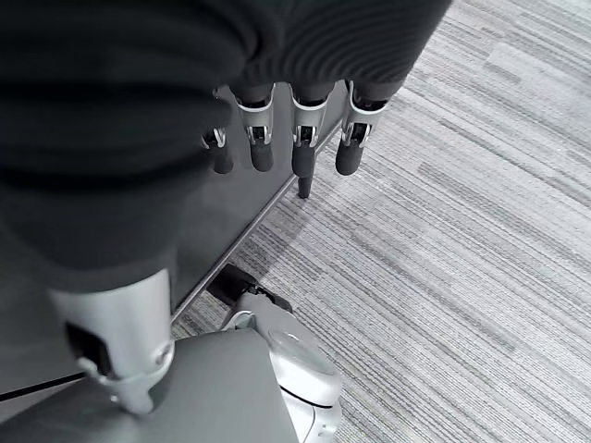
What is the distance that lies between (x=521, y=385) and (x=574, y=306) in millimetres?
170

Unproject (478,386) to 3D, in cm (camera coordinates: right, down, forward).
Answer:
(29.2, 26.4, 46.6)

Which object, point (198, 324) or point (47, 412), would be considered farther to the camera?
point (198, 324)

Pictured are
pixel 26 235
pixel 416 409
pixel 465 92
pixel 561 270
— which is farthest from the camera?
pixel 465 92

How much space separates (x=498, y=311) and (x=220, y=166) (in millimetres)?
531

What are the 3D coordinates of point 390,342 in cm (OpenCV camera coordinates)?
(16.0, 20.4, 48.8)

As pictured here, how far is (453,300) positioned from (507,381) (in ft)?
0.470

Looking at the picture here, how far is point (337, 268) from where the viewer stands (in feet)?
1.753

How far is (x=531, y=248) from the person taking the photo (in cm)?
54.5

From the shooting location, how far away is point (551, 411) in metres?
0.452

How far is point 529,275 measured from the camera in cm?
52.7

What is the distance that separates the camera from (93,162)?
0.207 feet

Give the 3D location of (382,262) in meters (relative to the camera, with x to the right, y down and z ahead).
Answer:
(0.159, 0.075, 0.537)

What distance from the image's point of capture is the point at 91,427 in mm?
86

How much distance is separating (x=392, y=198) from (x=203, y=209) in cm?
43.4

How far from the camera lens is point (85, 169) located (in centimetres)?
6.3

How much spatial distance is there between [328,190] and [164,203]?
536mm

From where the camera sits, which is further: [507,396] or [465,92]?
[465,92]

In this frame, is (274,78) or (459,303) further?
(459,303)

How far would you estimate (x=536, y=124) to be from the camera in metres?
0.645

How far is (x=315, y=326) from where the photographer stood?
0.498m

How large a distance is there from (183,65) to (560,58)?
3.205 feet

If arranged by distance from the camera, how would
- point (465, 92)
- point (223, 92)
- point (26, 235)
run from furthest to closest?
point (465, 92), point (223, 92), point (26, 235)
